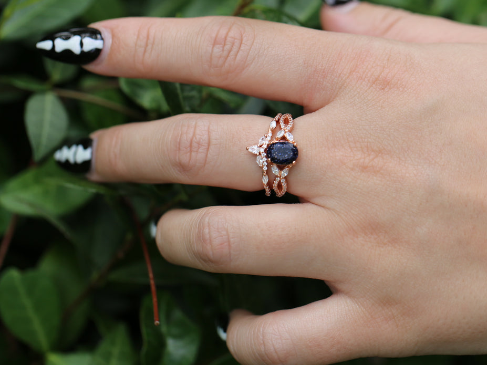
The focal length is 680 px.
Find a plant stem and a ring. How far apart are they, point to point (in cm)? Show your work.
Plant stem: at (98, 102), depth ≈ 18.0 cm
Ring: at (277, 153), depth ≈ 15.1 cm
Gap across the image ≈ 5.0 cm
Depth gap = 18.0 - 15.1 = 2.9 cm
Straight-line distance = √(gap across the image² + depth gap²) = √(5.0² + 2.9²) = 5.8 cm
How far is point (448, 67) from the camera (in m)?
0.16
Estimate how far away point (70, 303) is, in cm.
18.8
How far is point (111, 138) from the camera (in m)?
0.16
